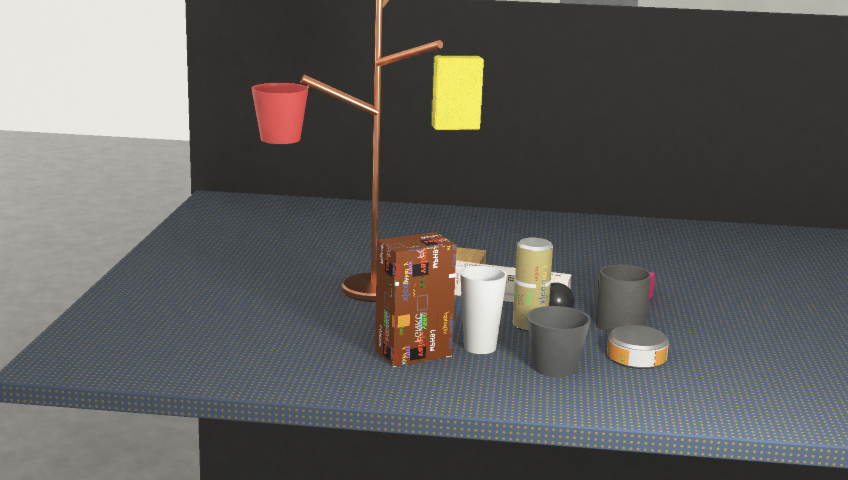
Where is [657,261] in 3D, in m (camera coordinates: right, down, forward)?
(0.415, 0.038, 2.101)

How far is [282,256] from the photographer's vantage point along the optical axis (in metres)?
2.063

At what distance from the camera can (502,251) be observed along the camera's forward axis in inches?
83.75

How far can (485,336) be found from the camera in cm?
167.5

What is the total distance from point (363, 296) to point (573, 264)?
0.415 meters

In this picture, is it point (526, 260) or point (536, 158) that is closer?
point (526, 260)

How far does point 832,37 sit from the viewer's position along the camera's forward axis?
2215mm

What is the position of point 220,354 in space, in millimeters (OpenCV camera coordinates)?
(-285, 161, 1656)

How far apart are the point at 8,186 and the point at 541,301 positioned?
4.368m

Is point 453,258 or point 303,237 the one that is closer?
point 453,258

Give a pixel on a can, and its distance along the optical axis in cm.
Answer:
(531, 278), 174.1 cm

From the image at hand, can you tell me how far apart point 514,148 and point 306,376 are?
90.0 cm

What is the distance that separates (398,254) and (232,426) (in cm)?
116.2

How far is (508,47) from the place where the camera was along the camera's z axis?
2286 millimetres

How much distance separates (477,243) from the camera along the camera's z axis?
216.7cm

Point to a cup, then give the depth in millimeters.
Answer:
(482,307), 1657 millimeters

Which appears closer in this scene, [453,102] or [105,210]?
[453,102]

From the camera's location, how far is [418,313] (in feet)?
5.334

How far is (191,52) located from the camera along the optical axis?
92.78 inches
